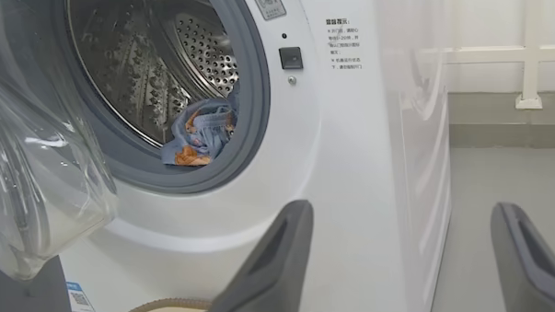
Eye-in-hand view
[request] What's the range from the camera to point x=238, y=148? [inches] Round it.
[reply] 21 inches
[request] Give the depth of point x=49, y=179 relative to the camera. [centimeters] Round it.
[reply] 37 centimeters
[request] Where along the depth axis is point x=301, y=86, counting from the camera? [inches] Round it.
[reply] 19 inches
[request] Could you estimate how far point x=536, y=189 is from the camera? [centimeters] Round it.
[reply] 97 centimeters
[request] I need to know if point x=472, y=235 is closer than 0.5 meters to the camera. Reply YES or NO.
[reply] NO
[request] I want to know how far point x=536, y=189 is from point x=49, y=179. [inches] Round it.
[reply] 38 inches
